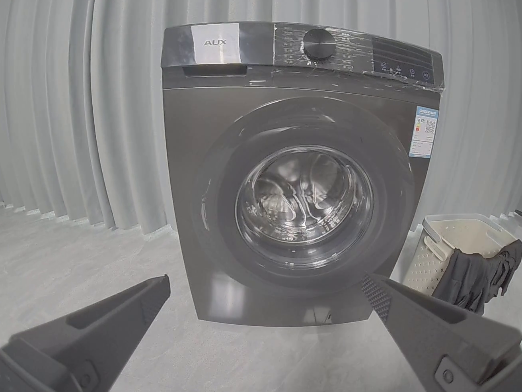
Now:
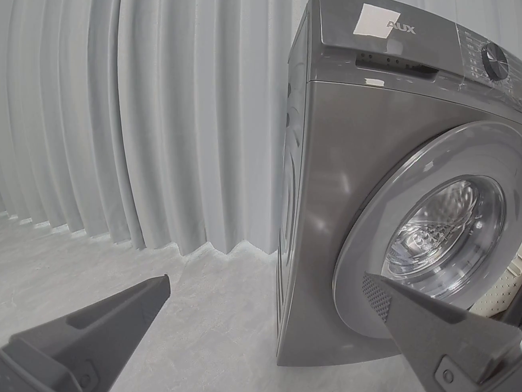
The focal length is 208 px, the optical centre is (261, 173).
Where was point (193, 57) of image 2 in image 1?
[149, 67]
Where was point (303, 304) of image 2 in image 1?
[191, 250]
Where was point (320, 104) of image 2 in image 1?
[167, 103]
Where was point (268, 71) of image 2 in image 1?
hidden
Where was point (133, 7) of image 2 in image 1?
[101, 29]
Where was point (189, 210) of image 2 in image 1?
[150, 195]
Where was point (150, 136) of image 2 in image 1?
[117, 132]
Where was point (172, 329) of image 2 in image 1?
[125, 288]
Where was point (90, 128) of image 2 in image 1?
[71, 127]
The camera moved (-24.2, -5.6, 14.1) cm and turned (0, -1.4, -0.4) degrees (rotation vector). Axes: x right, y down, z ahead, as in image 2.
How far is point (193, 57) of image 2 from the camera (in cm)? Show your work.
Match in image 1: (149, 67)
Lens distortion: too large to triangulate
Depth ≈ 71.1 cm
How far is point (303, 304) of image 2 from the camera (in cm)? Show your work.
Match in image 1: (191, 250)
Lens distortion: too large to triangulate
Depth ≈ 34.5 cm
